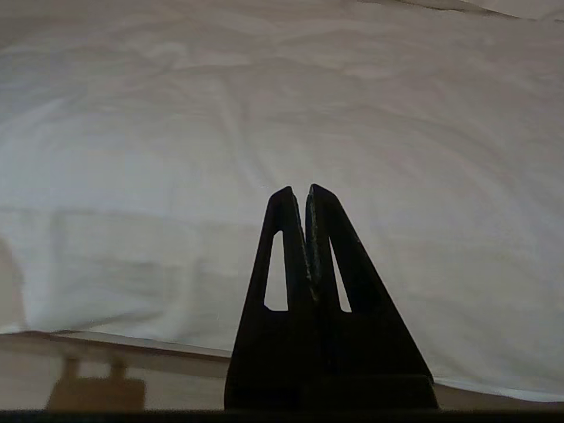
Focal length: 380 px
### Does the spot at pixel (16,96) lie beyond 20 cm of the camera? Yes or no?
yes

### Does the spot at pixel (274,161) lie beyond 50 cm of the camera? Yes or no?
no

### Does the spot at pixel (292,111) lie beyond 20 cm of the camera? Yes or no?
yes

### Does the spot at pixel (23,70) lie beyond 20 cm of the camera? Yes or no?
yes

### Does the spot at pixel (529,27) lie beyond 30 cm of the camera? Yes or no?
yes

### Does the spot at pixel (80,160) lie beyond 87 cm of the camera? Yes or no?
no

